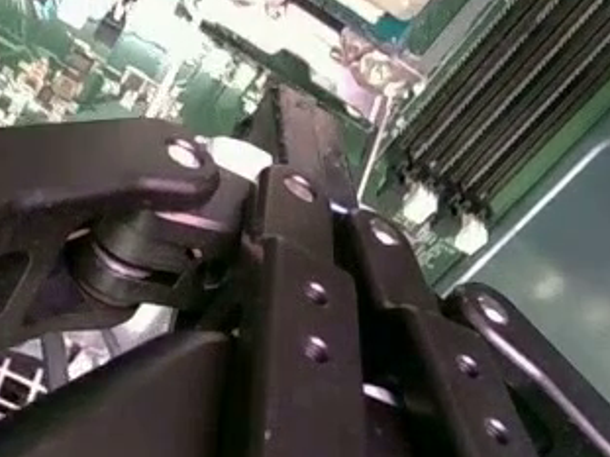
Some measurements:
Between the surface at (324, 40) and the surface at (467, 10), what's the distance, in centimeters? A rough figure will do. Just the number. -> 4
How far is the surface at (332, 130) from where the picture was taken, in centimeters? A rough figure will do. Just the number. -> 16
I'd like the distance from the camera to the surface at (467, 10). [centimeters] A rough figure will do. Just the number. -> 22
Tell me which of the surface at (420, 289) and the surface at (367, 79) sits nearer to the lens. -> surface at (420, 289)
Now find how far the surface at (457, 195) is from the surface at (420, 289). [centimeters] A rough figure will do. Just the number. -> 12
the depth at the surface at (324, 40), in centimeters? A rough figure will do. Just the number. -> 22
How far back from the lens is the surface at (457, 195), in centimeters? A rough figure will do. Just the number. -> 24
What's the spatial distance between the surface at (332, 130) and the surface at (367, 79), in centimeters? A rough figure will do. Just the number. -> 7
